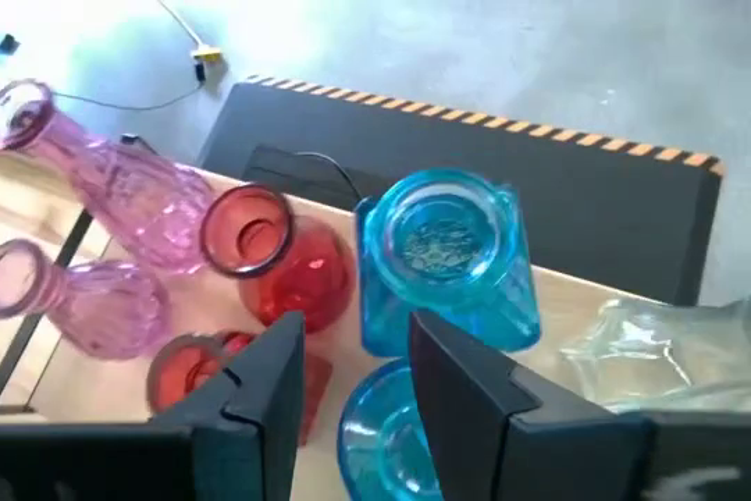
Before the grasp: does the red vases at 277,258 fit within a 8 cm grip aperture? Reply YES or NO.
YES

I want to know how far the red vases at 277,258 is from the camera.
184 mm

